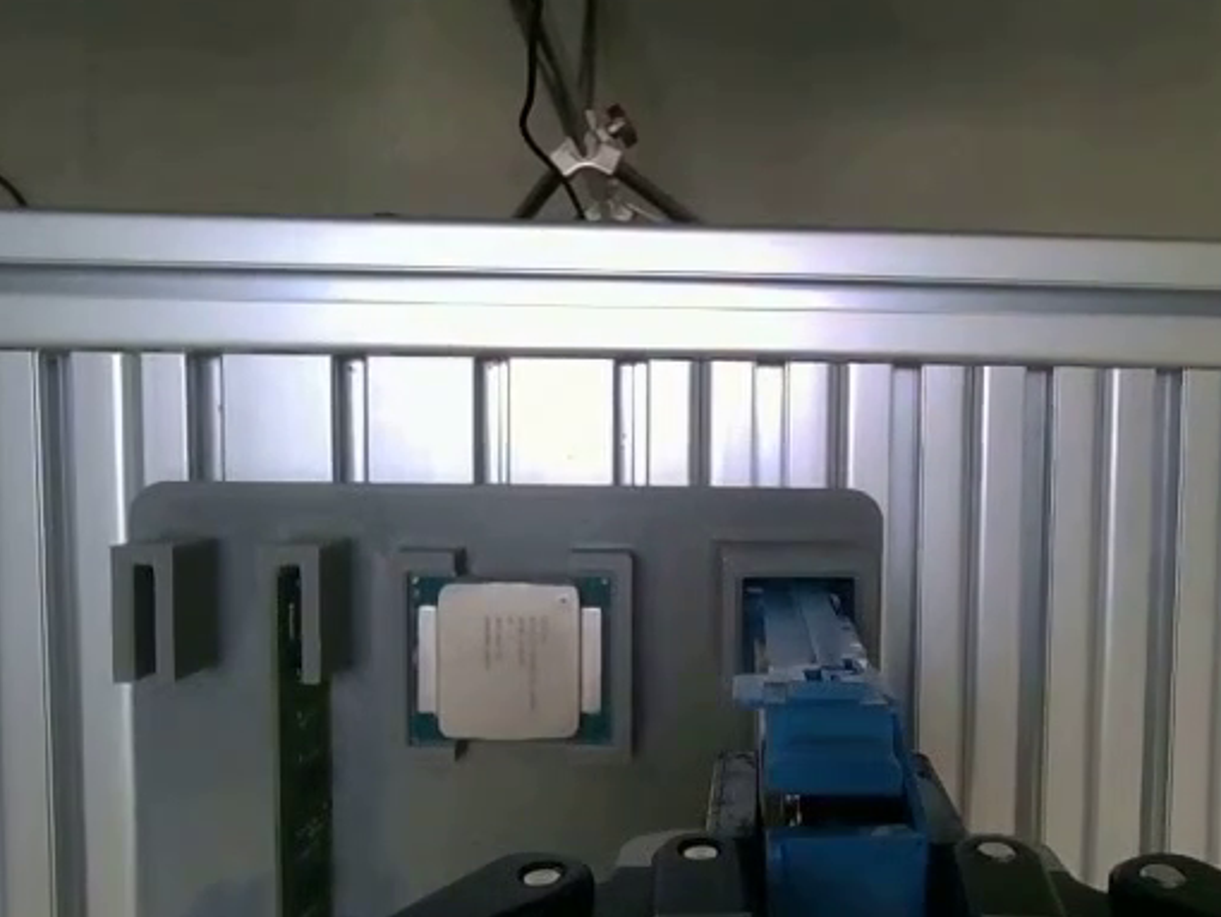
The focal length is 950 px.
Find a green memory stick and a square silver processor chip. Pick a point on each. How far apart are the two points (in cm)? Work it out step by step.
Green memory stick: at (300, 781), depth ≈ 24.6 cm
Square silver processor chip: at (511, 662), depth ≈ 24.7 cm
Difference across the image ≈ 6.4 cm
Depth difference = 24.7 - 24.6 = 0.1 cm
Straight-line distance = sqrt(difference across the image^2 + depth difference^2) = sqrt(6.4^2 + 0.1^2) = 6.4 cm
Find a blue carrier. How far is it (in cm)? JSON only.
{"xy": [831, 781], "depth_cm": 12.1}
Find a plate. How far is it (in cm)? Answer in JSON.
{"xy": [228, 817], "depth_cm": 25.6}
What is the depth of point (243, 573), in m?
0.251
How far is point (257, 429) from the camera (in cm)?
26.2
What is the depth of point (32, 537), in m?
0.259
